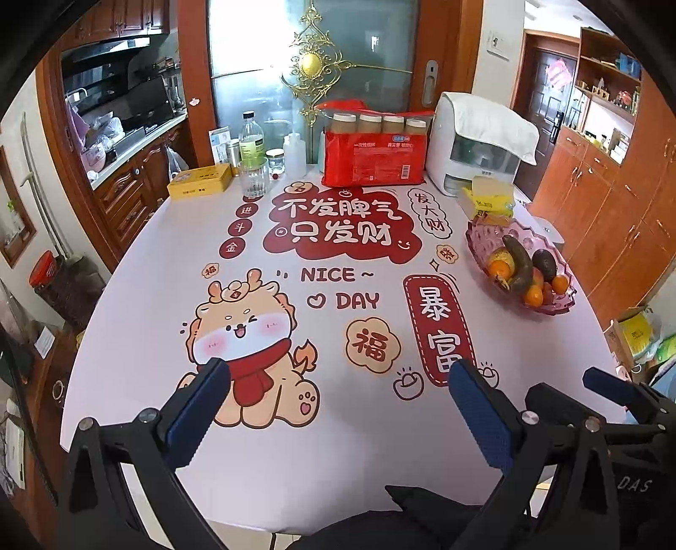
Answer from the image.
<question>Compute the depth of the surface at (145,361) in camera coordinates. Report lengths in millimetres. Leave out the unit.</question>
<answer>325</answer>
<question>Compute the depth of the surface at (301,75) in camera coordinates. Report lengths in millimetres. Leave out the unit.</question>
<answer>560</answer>
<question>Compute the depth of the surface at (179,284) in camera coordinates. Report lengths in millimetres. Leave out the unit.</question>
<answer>430</answer>
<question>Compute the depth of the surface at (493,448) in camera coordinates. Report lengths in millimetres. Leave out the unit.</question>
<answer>64</answer>
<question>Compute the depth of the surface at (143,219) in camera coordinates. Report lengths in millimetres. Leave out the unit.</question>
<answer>1339</answer>
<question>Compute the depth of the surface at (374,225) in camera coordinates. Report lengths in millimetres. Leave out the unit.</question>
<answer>554</answer>
